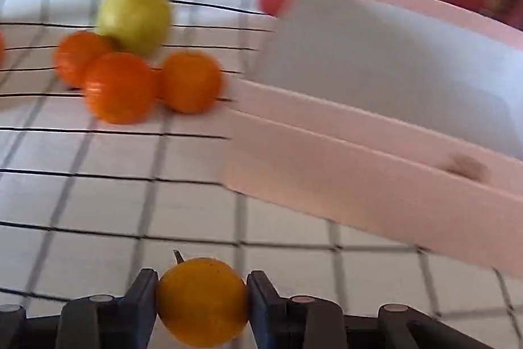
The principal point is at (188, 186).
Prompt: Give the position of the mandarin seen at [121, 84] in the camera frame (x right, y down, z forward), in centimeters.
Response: (-4.5, -5.4, 24.1)

